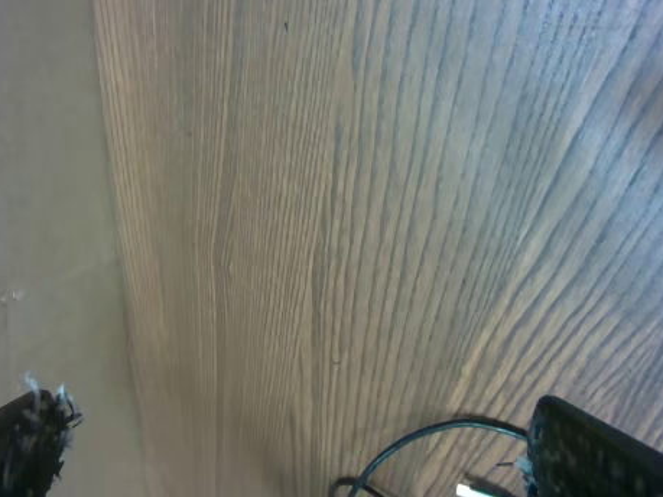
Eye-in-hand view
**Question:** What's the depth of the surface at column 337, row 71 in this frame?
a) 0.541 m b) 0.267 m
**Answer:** b)

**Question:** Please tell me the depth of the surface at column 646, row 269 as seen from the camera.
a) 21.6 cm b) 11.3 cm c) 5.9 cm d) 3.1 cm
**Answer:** a)

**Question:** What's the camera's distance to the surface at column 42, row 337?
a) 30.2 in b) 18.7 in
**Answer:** b)

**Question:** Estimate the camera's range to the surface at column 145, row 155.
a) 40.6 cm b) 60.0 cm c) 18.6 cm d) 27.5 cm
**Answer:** a)

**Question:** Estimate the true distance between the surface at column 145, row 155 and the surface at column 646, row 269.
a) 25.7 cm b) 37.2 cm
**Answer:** b)

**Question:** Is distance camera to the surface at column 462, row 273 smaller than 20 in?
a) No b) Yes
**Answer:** b)

